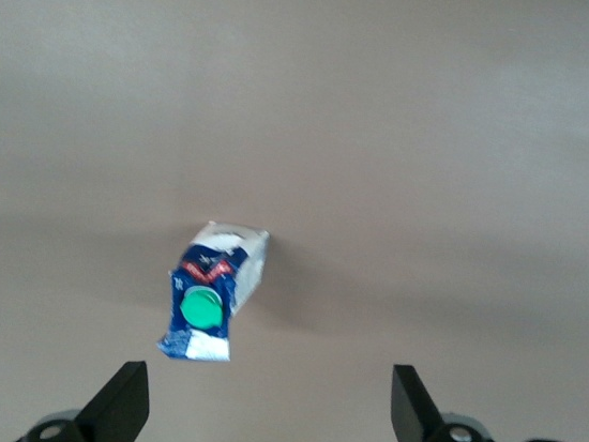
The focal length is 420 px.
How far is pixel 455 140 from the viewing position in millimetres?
490

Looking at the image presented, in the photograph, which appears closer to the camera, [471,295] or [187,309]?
[187,309]

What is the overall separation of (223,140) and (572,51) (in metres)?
0.41

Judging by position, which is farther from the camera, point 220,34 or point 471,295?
point 471,295

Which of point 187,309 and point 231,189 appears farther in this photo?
point 231,189

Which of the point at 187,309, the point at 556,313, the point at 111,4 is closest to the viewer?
the point at 187,309

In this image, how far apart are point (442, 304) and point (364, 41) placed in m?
0.34

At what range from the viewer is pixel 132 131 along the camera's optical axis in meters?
0.51

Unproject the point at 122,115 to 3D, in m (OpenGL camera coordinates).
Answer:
(-0.208, 0.128, -0.504)

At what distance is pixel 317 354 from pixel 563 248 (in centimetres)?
34.6

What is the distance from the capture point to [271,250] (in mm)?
534

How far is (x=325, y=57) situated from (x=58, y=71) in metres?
0.32

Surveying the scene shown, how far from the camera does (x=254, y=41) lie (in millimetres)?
477

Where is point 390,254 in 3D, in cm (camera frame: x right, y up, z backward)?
(12.2, -4.2, -52.6)

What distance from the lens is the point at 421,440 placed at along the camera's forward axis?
0.374 ft

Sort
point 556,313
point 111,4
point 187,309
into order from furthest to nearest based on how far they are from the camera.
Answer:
point 556,313 → point 111,4 → point 187,309

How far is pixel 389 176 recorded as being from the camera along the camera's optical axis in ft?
1.65

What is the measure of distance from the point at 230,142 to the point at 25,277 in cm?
33.9

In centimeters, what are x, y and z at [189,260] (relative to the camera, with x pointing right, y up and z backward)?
(-9.8, -3.7, -38.8)

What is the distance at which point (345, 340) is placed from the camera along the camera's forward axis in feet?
1.83

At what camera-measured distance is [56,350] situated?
58.5cm

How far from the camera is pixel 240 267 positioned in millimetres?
402

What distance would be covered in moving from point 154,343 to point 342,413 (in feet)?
0.93
